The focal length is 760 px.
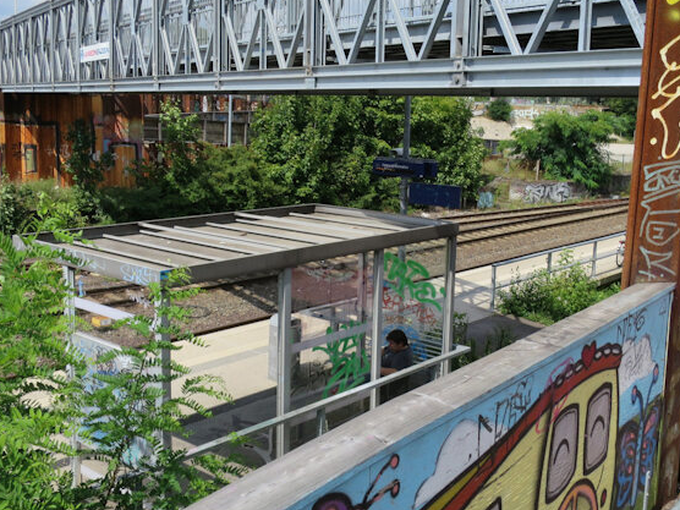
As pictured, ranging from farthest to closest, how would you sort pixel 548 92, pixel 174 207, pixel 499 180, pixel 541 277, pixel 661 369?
pixel 499 180
pixel 174 207
pixel 541 277
pixel 548 92
pixel 661 369

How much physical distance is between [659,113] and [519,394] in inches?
94.0

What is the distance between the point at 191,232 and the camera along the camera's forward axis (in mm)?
8844

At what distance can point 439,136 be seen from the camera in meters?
34.6

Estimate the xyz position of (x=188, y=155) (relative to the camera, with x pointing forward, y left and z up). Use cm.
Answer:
(2665, 520, 343)

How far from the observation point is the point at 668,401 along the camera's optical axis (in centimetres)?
479

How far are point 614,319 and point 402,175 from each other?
9.41m

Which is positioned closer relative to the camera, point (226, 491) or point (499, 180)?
point (226, 491)

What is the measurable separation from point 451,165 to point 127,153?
14.1 meters

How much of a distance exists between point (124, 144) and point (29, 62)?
176 inches

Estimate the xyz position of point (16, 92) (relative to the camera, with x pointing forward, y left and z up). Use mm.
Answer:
(31019, 12850, 6490)

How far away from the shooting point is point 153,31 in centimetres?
1657

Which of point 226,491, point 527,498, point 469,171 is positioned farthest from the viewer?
point 469,171

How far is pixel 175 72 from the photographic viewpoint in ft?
49.7

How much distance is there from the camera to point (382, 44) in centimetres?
963

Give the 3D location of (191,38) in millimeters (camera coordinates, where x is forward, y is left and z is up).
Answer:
(14594, 2818, 4120)

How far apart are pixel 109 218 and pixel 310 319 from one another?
19.1m

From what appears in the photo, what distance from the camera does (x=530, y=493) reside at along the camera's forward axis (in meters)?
3.37

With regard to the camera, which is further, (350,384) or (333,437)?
(350,384)

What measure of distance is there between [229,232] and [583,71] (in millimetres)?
4479

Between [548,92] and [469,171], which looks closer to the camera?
[548,92]

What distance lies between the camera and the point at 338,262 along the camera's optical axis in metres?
8.54

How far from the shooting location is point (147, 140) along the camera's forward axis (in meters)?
31.0
